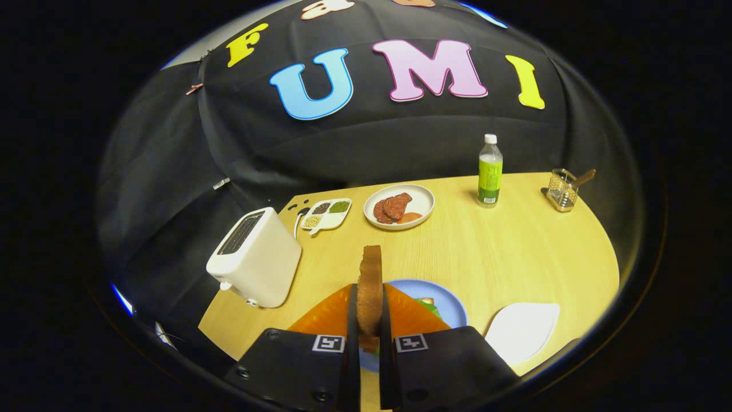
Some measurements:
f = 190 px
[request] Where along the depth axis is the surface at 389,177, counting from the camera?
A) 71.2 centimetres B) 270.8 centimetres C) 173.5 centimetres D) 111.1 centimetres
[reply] A
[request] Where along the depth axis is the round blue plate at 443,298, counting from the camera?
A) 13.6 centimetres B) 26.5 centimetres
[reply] B
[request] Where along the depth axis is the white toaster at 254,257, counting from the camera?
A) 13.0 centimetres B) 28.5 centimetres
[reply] B
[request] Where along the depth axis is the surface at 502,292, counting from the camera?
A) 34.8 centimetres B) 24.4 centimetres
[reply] B
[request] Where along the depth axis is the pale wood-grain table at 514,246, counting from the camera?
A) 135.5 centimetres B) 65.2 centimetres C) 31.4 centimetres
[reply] C
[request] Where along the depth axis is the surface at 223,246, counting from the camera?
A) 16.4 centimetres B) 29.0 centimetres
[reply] B
